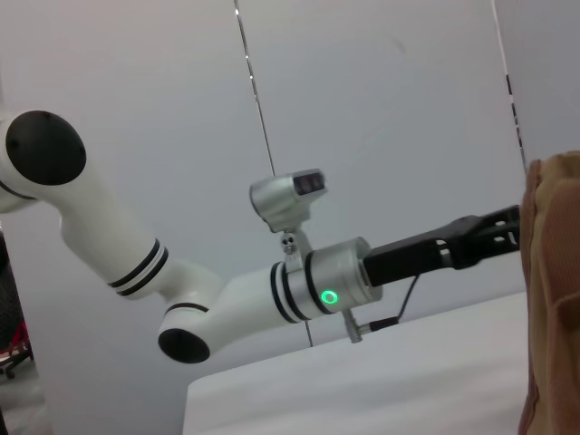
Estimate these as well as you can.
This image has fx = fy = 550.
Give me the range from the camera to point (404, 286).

847 mm

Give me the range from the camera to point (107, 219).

510 mm

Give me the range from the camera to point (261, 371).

775 mm

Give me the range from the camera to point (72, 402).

812 mm

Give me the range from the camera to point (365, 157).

829 mm

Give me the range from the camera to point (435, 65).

826 mm

